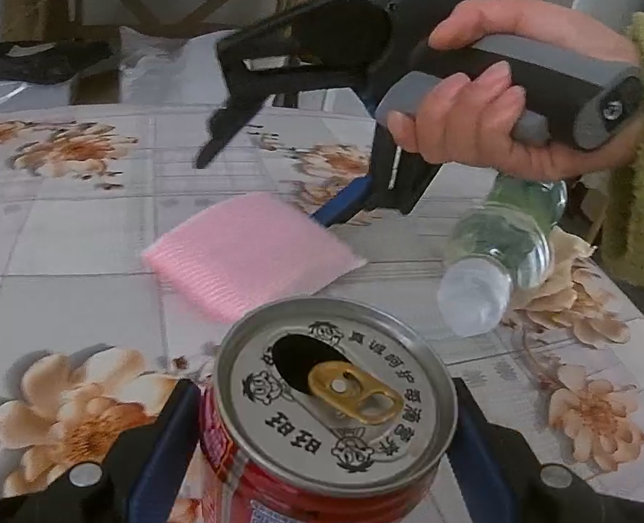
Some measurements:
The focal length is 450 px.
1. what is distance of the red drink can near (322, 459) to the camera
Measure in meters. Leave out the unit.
0.082
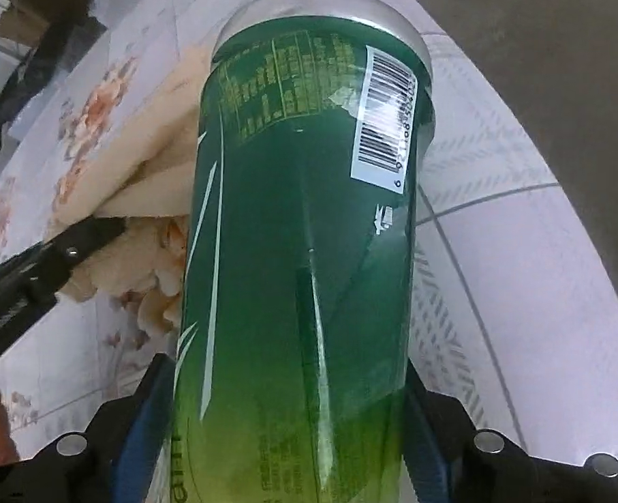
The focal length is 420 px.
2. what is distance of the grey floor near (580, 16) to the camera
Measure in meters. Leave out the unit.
0.584
